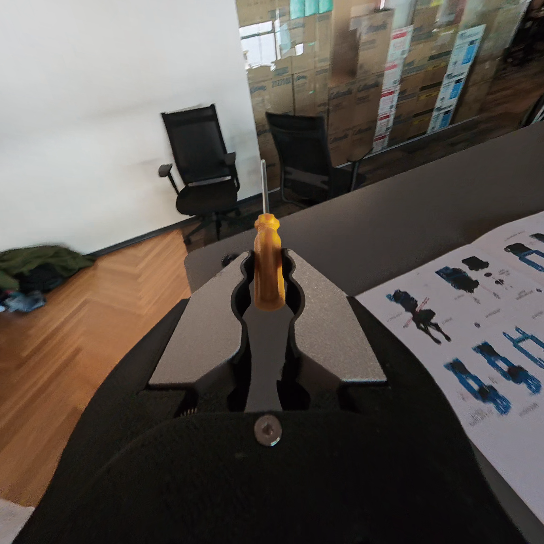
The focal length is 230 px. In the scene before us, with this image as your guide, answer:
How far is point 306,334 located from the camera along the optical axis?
0.078 meters

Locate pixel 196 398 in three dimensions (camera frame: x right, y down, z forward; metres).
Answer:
(-0.021, 0.035, 0.063)

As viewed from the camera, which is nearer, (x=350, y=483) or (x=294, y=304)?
(x=350, y=483)

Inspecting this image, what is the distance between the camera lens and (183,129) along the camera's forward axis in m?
1.876

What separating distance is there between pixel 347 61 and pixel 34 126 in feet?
8.768

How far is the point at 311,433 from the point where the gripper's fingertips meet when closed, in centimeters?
11.5

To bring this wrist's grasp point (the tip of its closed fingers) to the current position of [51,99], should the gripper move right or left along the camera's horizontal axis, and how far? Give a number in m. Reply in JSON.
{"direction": "left", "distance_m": 1.469}

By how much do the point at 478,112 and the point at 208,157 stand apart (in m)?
4.333

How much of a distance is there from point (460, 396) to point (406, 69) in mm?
3536

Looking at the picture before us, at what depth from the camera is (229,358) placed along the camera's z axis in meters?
0.070

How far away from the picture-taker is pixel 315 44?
203.1 cm

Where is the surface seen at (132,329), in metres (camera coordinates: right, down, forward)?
(-1.001, 0.414, 1.638)

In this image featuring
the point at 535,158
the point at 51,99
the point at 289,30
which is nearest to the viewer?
the point at 535,158

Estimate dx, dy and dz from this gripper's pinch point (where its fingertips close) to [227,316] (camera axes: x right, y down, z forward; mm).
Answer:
(-15, 30, -68)

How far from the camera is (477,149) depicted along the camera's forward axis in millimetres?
536

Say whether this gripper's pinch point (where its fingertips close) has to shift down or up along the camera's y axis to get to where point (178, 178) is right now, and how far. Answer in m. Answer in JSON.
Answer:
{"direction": "up", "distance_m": 0.890}

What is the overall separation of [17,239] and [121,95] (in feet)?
4.874

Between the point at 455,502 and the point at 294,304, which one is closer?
the point at 455,502

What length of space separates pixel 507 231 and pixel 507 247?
0.106 feet

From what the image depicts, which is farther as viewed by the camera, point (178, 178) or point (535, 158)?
point (178, 178)

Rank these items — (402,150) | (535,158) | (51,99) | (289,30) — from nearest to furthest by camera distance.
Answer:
(535,158) → (51,99) → (289,30) → (402,150)

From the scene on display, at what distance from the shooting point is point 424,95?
282.0 centimetres

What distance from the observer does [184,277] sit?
193.4 centimetres

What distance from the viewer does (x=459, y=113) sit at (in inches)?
127.73

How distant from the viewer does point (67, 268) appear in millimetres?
2108

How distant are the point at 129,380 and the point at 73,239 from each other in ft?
9.010

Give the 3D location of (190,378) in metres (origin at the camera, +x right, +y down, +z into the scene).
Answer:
(-0.023, 0.030, 0.065)
